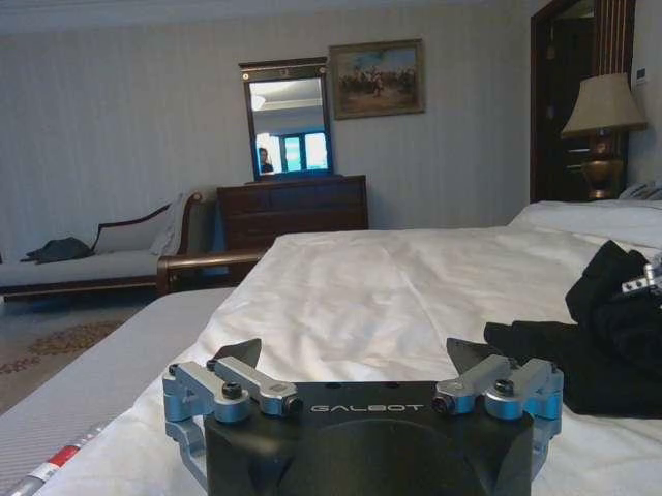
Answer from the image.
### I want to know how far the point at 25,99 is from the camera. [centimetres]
Roughly 345.4 centimetres.

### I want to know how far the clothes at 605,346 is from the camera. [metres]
About 0.437 metres from the camera.

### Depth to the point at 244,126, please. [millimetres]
Roughly 3563 millimetres.

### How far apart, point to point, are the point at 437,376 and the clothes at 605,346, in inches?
Roughly 7.2 inches.

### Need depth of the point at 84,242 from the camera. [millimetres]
3656 millimetres, roughly.

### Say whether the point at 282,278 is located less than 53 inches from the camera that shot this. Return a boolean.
True

